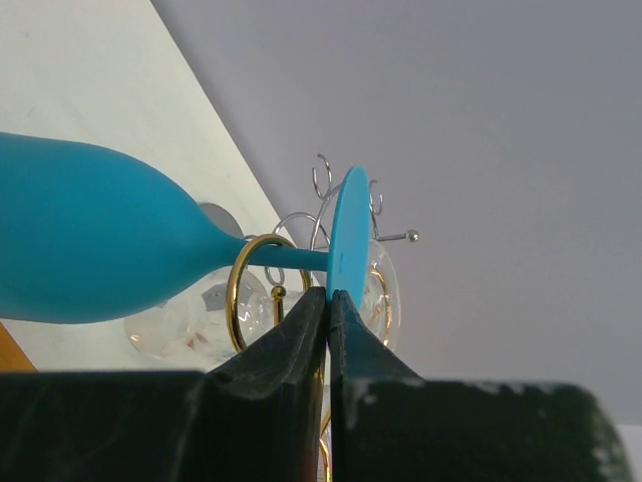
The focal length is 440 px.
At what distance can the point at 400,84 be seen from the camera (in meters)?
0.562

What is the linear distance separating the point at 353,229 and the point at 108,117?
0.451 meters

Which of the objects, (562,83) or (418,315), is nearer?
(562,83)

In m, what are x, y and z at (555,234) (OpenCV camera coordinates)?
(0.361, -0.010, 0.646)

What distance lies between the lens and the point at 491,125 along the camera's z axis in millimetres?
560

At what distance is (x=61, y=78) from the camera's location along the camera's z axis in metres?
0.465

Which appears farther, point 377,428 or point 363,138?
point 363,138

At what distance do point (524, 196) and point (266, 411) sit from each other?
2.132ft

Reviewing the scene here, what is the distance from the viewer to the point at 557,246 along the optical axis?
661 millimetres

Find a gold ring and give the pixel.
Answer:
(257, 286)

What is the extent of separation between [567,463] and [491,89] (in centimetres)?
57.5

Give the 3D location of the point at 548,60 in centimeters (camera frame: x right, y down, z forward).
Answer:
(26.2, -20.7, 48.5)

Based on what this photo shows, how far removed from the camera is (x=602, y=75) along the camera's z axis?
1.565 feet

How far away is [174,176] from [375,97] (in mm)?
288

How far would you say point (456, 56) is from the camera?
1.691ft

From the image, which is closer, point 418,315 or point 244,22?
point 244,22

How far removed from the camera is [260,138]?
2.266 ft

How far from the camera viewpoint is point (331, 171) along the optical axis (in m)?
0.694
